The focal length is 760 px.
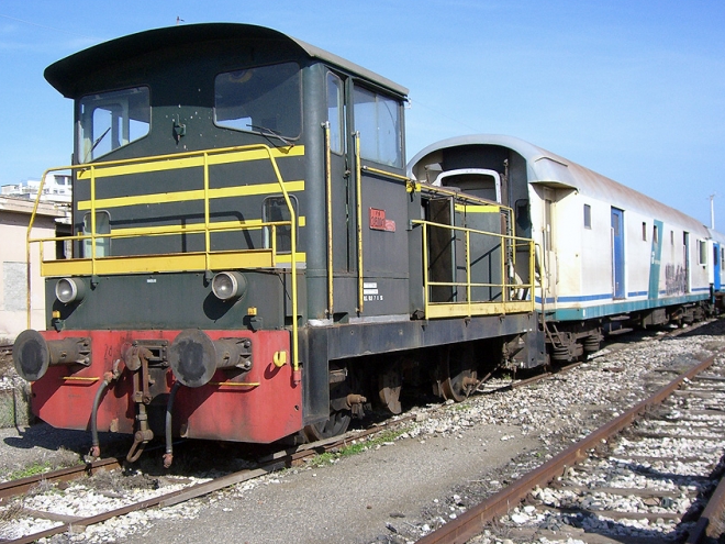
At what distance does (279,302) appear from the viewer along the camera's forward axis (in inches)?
224

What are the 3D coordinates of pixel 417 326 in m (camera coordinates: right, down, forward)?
(0.52, 0.52, 7.18)

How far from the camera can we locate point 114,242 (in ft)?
22.5

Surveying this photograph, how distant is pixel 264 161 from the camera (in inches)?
245

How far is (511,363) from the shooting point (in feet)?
31.9

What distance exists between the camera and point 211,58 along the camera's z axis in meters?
6.40

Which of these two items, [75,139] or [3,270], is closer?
[75,139]

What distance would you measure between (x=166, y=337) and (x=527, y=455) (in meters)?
3.32

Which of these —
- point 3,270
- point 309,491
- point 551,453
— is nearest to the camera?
point 309,491

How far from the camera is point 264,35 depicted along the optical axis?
20.1ft

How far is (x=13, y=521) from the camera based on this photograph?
4.83 meters

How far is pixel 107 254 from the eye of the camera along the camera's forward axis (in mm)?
6884

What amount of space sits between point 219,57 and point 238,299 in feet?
7.19

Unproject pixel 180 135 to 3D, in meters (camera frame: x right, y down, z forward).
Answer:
(-1.57, -1.18, 6.52)

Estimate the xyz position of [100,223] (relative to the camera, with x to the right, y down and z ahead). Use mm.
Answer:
(-2399, -443, 6874)

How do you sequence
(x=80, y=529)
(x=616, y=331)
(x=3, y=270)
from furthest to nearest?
(x=3, y=270)
(x=616, y=331)
(x=80, y=529)

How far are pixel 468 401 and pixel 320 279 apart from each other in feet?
13.1

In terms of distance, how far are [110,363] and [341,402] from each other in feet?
6.63

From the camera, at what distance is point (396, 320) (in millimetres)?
7138

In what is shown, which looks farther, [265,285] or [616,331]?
[616,331]

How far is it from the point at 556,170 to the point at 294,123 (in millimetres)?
6577

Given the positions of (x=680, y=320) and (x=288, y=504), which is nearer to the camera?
(x=288, y=504)

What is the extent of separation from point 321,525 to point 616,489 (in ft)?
7.64
